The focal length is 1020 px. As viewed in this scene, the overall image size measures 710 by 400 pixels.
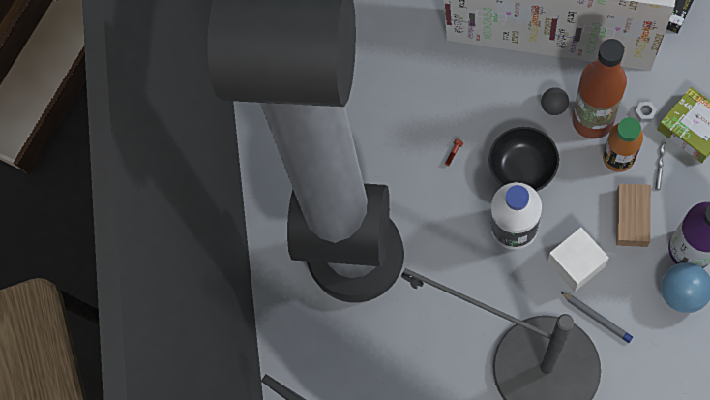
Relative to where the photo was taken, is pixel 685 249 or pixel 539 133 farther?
pixel 539 133

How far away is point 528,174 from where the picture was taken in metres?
1.449

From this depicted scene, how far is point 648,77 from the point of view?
1.474 meters

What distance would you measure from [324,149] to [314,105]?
0.111 meters

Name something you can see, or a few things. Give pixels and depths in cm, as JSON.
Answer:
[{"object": "pen", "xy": [598, 318], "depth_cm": 137.1}, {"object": "bowl", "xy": [523, 158], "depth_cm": 145.7}]

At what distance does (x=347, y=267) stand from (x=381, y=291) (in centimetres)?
8.2

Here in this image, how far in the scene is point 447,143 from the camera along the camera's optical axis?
1.482 meters

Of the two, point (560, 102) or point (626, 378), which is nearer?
point (626, 378)

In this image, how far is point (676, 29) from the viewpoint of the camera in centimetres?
147.8

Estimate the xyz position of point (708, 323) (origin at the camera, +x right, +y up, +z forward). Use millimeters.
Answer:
(475, -165, 1362)

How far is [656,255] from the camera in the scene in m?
1.397

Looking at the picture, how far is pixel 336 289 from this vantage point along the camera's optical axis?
4.603ft

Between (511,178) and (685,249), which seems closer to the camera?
(685,249)

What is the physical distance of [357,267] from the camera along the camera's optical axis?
1355mm

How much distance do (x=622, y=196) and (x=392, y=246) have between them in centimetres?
32.4

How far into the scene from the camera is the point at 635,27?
4.477 ft

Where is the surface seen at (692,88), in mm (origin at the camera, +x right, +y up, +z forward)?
(474, 156, 1430)

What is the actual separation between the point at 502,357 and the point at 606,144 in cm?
32.4
